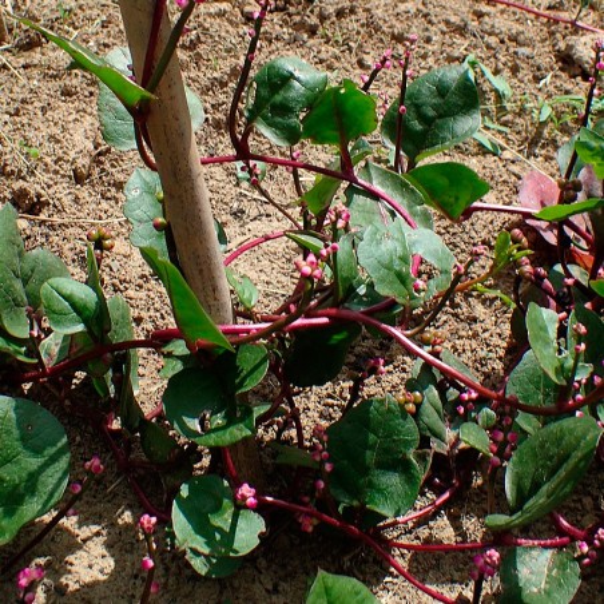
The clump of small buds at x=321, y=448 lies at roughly 79.0 cm from the camera.
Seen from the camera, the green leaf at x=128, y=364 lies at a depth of 81.5 cm.
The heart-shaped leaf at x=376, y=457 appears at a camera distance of 79.8 cm.
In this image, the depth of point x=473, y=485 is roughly 88.4 cm.
